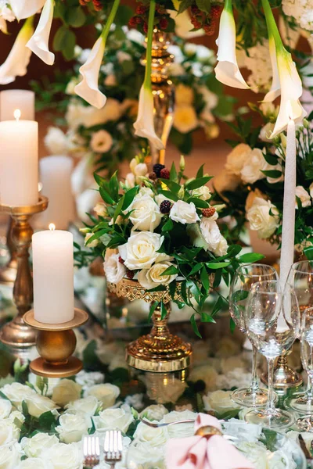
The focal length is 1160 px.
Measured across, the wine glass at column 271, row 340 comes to 0.06 m.
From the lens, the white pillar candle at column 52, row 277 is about 1.85 m away.
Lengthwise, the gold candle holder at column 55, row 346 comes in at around 0.12 m.
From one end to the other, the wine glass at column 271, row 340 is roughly 0.22 m.
